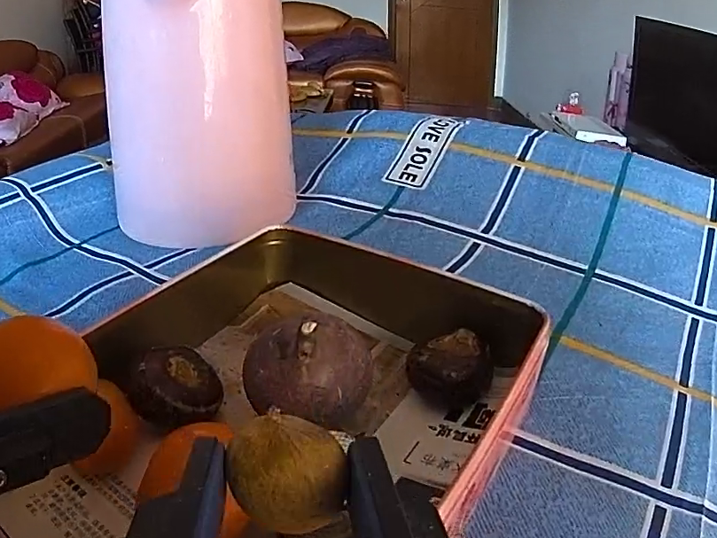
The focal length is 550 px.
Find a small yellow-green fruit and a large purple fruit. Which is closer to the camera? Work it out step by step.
Small yellow-green fruit: at (289, 471), depth: about 10.7 cm
Large purple fruit: at (308, 370), depth: about 19.2 cm
Compare the depths: 10.7 < 19.2
Closer to the camera: small yellow-green fruit
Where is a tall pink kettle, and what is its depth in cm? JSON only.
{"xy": [198, 84], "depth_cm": 31.6}
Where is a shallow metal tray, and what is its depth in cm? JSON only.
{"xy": [537, 341], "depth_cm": 18.8}
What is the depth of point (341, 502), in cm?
10.9
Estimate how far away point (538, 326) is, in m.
0.206
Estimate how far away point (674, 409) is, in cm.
21.0
